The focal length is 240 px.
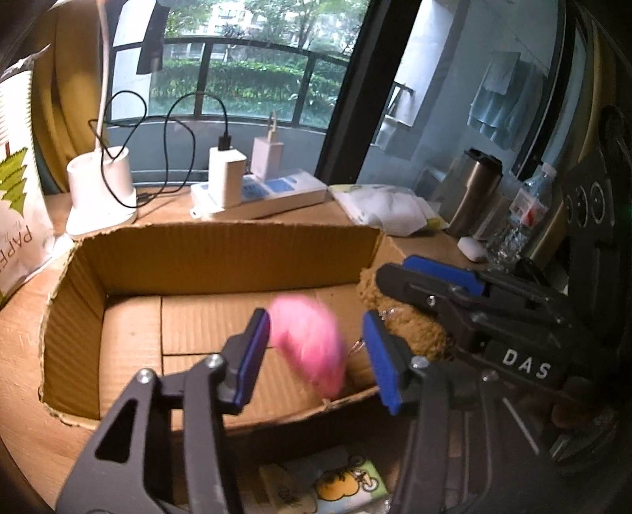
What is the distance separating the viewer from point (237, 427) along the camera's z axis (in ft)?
0.246

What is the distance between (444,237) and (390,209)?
14.2 centimetres

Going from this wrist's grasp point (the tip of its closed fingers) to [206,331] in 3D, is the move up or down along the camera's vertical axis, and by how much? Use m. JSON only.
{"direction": "down", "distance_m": 0.024}

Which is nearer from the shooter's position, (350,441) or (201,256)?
(350,441)

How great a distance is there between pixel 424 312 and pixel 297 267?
12.1cm

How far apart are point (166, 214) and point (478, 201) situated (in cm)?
49.5

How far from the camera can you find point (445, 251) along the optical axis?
35.9 centimetres

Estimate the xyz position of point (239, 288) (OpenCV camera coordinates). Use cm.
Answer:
(-6.3, 2.9, 20.0)

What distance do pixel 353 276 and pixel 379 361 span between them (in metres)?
0.155

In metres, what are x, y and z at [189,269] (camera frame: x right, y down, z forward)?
(-0.097, 0.012, 0.172)

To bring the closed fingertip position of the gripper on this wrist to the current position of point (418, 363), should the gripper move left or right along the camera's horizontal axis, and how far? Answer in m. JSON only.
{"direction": "right", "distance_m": 0.038}

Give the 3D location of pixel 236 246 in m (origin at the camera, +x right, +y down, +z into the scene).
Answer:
(-0.059, -0.007, 0.177)

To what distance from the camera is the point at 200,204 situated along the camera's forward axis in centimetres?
25.6

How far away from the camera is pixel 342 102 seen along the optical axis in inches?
15.81

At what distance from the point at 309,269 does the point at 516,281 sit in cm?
16.9

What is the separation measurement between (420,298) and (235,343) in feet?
0.294

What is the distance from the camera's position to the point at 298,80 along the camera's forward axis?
0.374 metres

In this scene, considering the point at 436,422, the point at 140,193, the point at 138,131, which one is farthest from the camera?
the point at 138,131

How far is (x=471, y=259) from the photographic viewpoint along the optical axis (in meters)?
0.353

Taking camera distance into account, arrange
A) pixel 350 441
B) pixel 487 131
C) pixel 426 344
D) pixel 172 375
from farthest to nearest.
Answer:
pixel 487 131, pixel 350 441, pixel 426 344, pixel 172 375

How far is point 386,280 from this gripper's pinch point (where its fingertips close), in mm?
46

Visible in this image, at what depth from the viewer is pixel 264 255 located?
0.190 meters

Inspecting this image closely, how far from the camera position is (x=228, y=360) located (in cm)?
7.9

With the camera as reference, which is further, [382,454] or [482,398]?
[382,454]

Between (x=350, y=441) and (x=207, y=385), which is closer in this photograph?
(x=207, y=385)

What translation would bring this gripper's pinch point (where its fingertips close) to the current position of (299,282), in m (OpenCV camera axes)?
(-0.013, -0.010, 0.090)

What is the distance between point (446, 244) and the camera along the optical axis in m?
0.378
